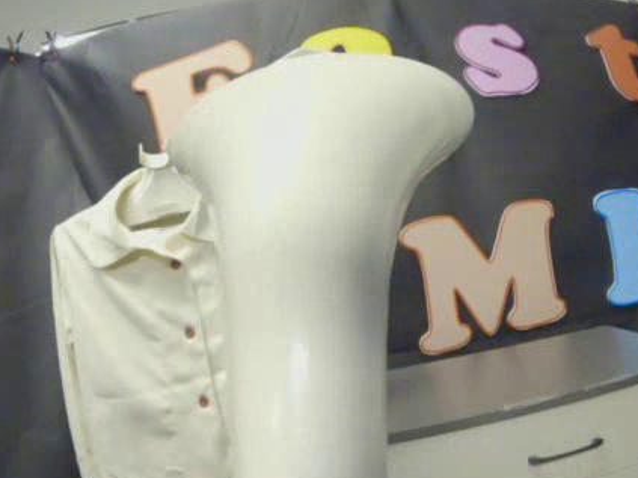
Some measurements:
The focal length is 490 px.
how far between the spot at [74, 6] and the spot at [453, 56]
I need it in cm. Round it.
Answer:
Roughly 103 cm.
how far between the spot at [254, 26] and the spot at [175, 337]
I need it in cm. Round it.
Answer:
Roughly 82 cm.
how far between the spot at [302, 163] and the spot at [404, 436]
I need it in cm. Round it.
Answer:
Roughly 50 cm.
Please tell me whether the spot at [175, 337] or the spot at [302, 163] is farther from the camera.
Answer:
The spot at [175, 337] is more distant.
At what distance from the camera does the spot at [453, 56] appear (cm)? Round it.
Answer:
The camera is 101 cm from the spot at [453, 56].
